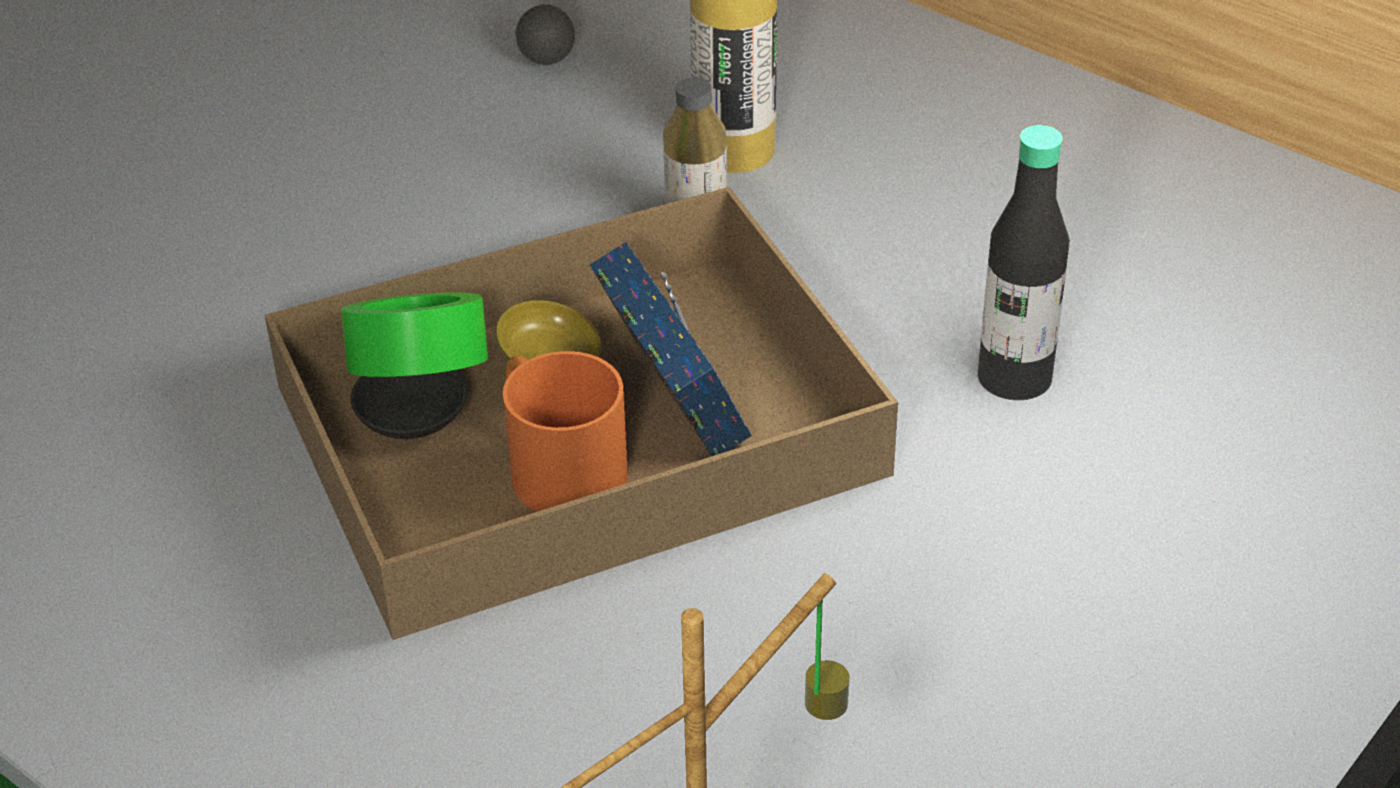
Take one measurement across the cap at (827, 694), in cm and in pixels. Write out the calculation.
True size ≈ 3.4 cm
Opposite edges: (827, 660), (827, 719)
Size in the image = 719 − 660 = 59 px
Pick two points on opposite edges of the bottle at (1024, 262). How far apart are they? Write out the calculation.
True size ≈ 5.8 cm
Opposite edges: (988, 258), (1066, 267)
Size in the image = √((1066 − 988)² + (267 − 258)²) = 79 px
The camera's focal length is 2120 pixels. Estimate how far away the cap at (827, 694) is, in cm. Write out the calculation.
Distance from the camera = focal length × true size ÷ size in the image = 2120 × 3.4 ÷ 59 = 122.2 cm
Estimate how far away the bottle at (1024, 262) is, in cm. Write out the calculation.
Distance from the camera = focal length × true size ÷ size in the image = 2120 × 5.8 ÷ 79 = 155.6 cm
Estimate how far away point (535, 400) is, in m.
1.609
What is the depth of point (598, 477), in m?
1.567
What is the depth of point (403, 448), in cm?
164.2
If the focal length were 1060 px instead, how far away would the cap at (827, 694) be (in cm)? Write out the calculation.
Distance from the camera = focal length × true size ÷ size in the image = 1060 × 3.4 ÷ 59 = 61.1 cm
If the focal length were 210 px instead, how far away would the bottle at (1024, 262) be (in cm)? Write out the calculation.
Distance from the camera = focal length × true size ÷ size in the image = 210 × 5.8 ÷ 79 = 15.4 cm
